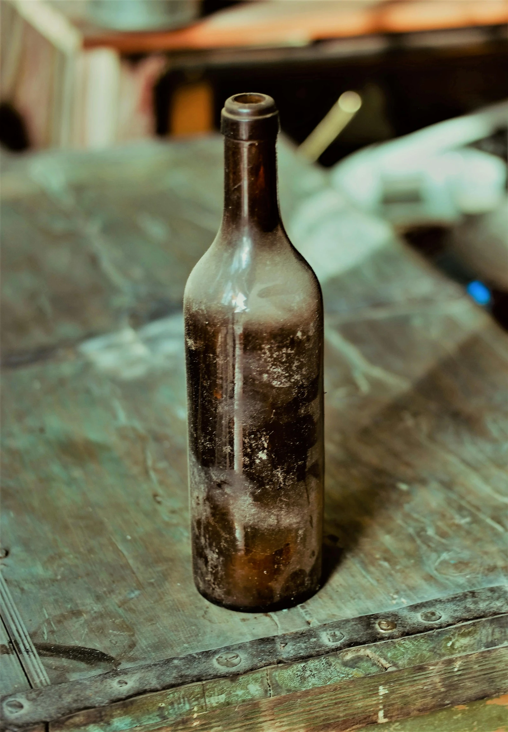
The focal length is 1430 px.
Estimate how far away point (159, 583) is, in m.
0.88
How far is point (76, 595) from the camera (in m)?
0.87
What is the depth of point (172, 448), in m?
1.04
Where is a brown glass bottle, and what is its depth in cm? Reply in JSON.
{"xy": [253, 386], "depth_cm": 79.4}
